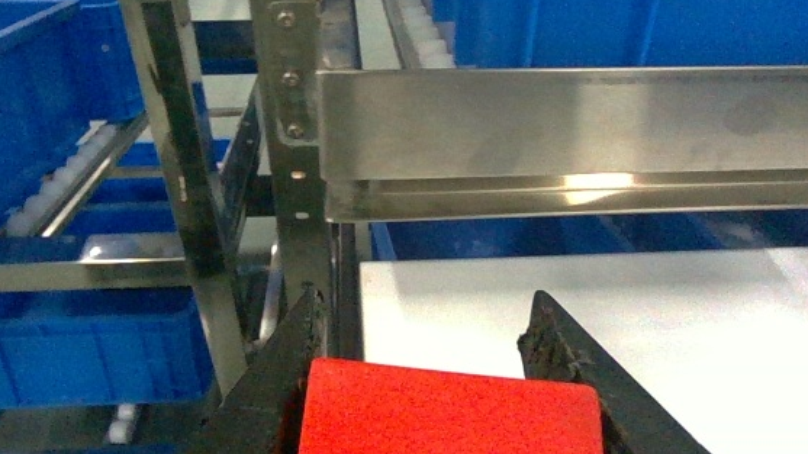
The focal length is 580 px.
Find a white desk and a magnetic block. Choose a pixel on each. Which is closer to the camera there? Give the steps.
White desk: at (650, 318), depth ≈ 41.8 cm
Magnetic block: at (450, 438), depth ≈ 6.5 cm
Depths: 6.5 < 41.8
Answer: magnetic block
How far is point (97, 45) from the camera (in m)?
0.761
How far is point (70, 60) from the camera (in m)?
0.719
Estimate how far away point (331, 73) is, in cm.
32.0
